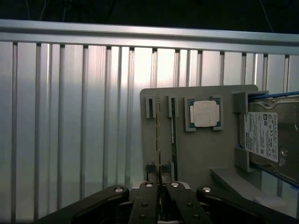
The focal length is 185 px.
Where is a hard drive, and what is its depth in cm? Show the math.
Location: (266, 140)
Opposite edges: (269, 98), (269, 172)
Size in pixels = 172 - 98 = 74 px
Real size ~ 10.1 cm
Depth = focal length * real size / size in pixels = 185 * 10.1 / 74 = 25.2 cm
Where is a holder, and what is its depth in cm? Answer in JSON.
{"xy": [200, 154], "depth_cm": 31.5}
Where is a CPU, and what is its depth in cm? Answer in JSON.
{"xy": [204, 114], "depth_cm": 30.0}
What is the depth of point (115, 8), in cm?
111.4
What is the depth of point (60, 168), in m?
0.319
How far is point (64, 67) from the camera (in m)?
0.316
